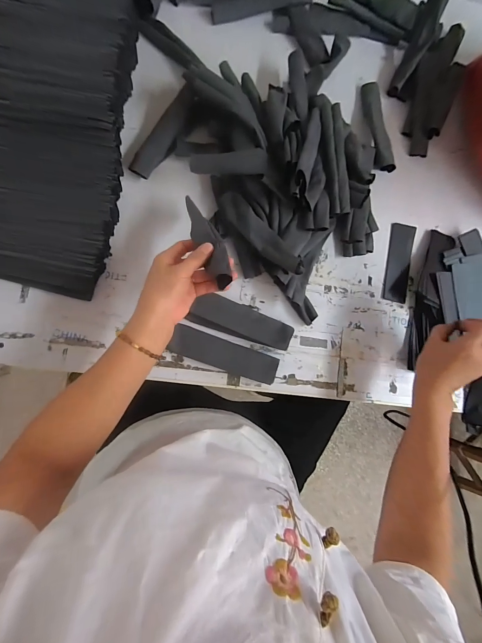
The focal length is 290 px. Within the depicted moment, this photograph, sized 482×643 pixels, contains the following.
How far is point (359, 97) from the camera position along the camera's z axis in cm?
56.9

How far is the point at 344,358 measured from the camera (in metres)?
0.527

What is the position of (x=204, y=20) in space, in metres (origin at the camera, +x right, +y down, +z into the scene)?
(-0.068, -0.559, 0.542)

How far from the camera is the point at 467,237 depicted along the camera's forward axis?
0.559m

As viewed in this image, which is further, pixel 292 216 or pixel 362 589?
pixel 292 216

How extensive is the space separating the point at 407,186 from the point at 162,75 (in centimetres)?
50.8

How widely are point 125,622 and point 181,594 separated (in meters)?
0.034

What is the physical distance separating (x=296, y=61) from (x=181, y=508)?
682 mm

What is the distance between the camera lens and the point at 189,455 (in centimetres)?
33.3

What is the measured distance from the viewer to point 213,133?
472mm

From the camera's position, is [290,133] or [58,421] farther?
[290,133]

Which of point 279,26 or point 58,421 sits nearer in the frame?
point 58,421

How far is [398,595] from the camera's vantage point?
0.271m

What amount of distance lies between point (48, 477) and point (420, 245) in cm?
67.6

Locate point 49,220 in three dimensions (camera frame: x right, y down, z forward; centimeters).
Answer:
(-31.3, -16.5, 47.6)

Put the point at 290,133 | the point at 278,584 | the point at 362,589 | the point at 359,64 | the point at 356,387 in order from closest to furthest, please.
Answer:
1. the point at 278,584
2. the point at 362,589
3. the point at 290,133
4. the point at 356,387
5. the point at 359,64

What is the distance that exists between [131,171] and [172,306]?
0.933 feet

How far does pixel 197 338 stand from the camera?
48.1 cm

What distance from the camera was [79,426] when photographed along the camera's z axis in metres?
0.325

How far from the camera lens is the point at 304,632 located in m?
0.198

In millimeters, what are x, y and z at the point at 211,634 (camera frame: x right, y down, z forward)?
(-18, 196, 182)

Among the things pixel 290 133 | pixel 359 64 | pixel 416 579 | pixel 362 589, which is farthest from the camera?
pixel 359 64

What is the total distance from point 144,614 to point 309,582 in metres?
0.125
